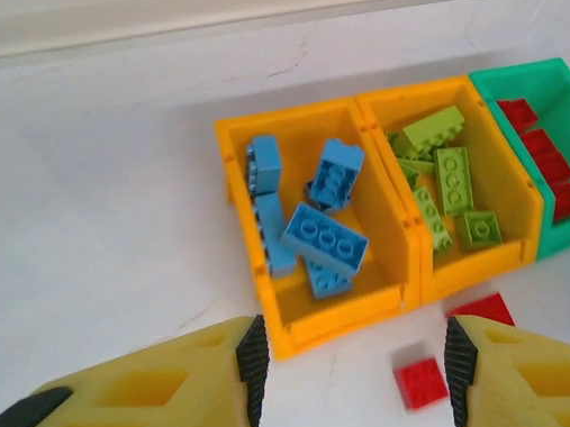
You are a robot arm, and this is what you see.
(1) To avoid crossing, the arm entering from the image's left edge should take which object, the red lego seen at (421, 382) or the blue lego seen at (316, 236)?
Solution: the blue lego
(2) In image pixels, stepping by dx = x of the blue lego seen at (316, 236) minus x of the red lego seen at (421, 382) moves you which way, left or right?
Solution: left
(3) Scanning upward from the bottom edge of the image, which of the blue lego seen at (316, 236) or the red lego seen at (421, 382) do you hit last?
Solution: the blue lego
